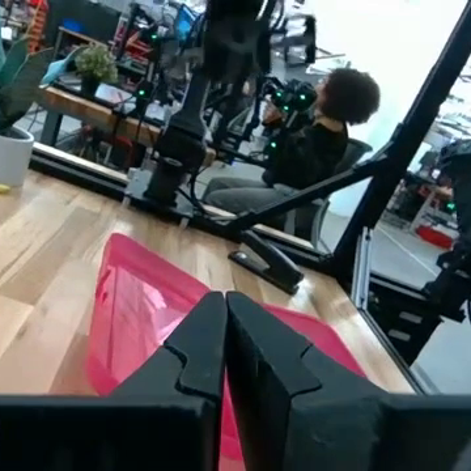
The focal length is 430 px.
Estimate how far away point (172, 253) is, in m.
0.65
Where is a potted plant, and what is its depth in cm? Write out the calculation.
Pixel: (94, 59)
Endpoints: (77, 73), (114, 64)
Span in the image = √((114 - 77)² + (73 - 64)²) = 38 px
Real span ≈ 17.4 cm
Depth = focal length × real span / span in the image = 430 × 17.4 / 38 = 196.9 cm
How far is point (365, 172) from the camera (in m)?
0.76
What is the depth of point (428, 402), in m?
0.04
